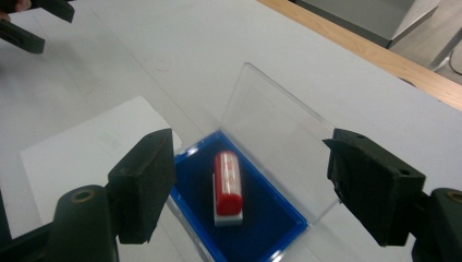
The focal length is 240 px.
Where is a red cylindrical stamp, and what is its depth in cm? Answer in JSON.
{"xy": [228, 193], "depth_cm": 16.9}
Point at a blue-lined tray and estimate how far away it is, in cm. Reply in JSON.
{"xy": [248, 242], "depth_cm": 19.7}
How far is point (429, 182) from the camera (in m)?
0.255
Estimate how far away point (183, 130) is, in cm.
28.5
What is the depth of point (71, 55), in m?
0.368
